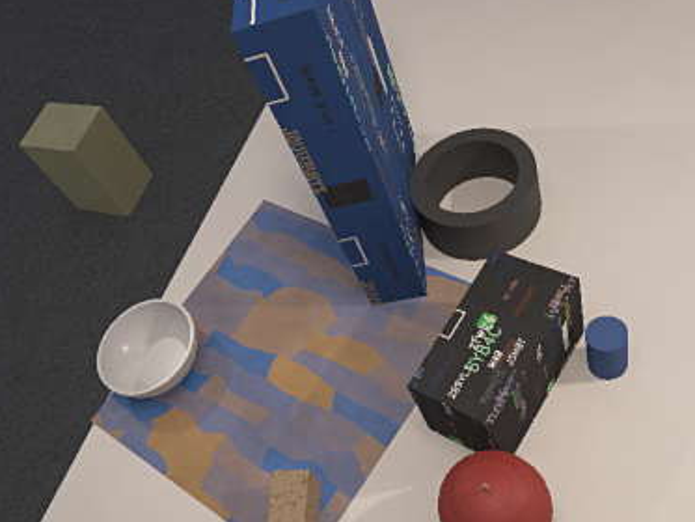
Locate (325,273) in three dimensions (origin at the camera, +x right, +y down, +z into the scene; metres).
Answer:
(-0.020, 0.012, 0.699)

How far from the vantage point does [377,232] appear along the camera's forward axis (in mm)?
582

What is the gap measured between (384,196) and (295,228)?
206mm

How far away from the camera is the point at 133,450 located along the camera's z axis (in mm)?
652

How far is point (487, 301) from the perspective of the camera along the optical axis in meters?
0.55

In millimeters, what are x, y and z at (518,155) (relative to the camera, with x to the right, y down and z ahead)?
(139, -85, 647)

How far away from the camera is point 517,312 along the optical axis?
20.98 inches

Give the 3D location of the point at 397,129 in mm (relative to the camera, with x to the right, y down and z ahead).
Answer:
(42, -109, 660)

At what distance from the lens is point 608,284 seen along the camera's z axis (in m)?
0.61

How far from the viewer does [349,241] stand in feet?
1.94

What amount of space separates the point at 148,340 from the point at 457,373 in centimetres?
32.0

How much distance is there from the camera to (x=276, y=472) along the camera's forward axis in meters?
0.57

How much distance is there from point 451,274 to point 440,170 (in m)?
0.09

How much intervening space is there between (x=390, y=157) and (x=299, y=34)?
6.75 inches

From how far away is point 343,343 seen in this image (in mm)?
651

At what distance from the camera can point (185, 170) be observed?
209.0 cm
